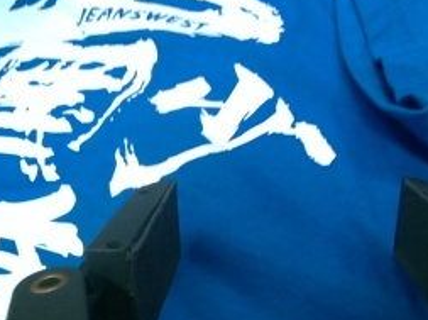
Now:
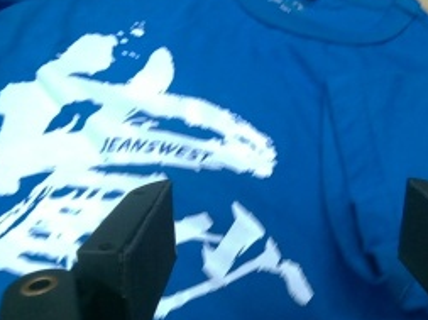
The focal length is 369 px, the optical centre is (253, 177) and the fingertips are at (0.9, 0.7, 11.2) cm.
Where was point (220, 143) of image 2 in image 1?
[218, 13]
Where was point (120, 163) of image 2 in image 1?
[101, 33]
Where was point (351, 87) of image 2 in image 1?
out of view
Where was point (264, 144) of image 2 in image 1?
[269, 13]
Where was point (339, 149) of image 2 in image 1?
[356, 12]
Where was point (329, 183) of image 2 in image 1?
[347, 42]
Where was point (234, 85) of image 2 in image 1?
out of view
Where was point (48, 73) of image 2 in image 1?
out of view
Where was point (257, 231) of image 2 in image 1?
[265, 93]
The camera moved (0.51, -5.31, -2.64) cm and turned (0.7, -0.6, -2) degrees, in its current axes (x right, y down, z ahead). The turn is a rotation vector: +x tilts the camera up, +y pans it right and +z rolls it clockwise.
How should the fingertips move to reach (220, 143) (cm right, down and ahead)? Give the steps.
Same point in image 1: (218, 13)
Lens distortion: small
Without the rotation = (218, 13) rotated by (-0.7, 0.6, 2) degrees = (228, 17)
Parallax in y = 17 - 143 = -126 px
Pixels from centre = 17 - 177 = -160 px
Depth = (focal length · move down - pixels from centre · move ahead) / parallax = (369 · (-5.31) - (-160) · (-2.64)) / (-126) = (-1959.39 - 422.4) / (-126) = -2381.79 / (-126) = 18.9 cm
Right of the camera = (x - centre x) · depth / focal length = (220 - 253) · 18.9 / 369 = -1.7 cm
Down from the camera = (y - centre y) · depth / focal length = (143 - 177) · 18.9 / 369 = -1.7 cm
From the fingertips = (right, down, depth) - fingertips = (-1.7, -1.7, 18.9) - (0.9, 0.7, 11.2) = (-2.6, -2.4, 7.7) cm
Between the fingers? no
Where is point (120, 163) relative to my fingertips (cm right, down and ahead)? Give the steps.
Same point in image 1: (101, 33)
Lens distortion: small
Without the rotation = (101, 33) rotated by (-0.7, 0.6, 2) degrees = (111, 34)
Parallax in y = 34 - 163 = -129 px
Pixels from centre = 34 - 177 = -143 px
Depth = (focal length · move down - pixels from centre · move ahead) / parallax = (369 · (-5.31) - (-143) · (-2.64)) / (-129) = (-1959.39 - 377.52) / (-129) = -2336.91 / (-129) = 18.1 cm
Right of the camera = (x - centre x) · depth / focal length = (120 - 253) · 18.1 / 369 = -6.5 cm
Down from the camera = (y - centre y) · depth / focal length = (163 - 177) · 18.1 / 369 = -0.7 cm
From the fingertips = (right, down, depth) - fingertips = (-6.5, -0.7, 18.1) - (0.9, 0.7, 11.2) = (-7.4, -1.4, 6.9) cm
Between the fingers? no
